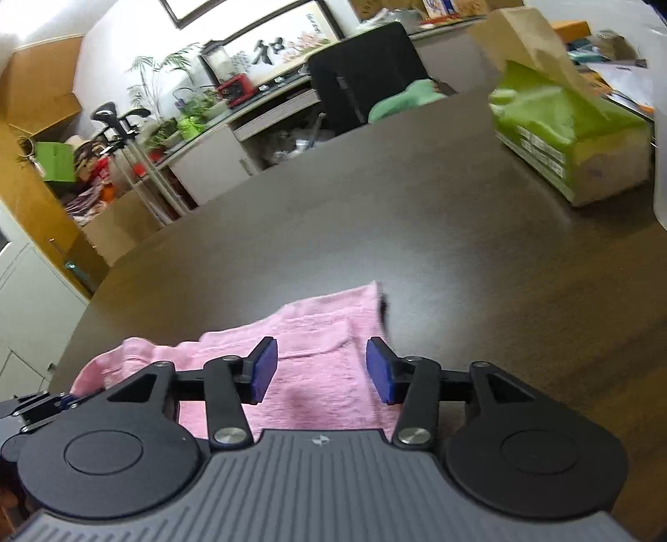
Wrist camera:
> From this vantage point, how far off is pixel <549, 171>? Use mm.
Around 177 mm.
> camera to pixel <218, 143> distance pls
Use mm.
Around 1372 mm.
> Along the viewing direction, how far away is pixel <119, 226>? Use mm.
Around 1422 mm.
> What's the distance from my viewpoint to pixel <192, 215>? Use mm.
Around 536 mm.
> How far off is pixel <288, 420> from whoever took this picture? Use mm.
Around 152 mm.
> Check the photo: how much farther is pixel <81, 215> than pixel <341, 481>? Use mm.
Around 1489 mm.
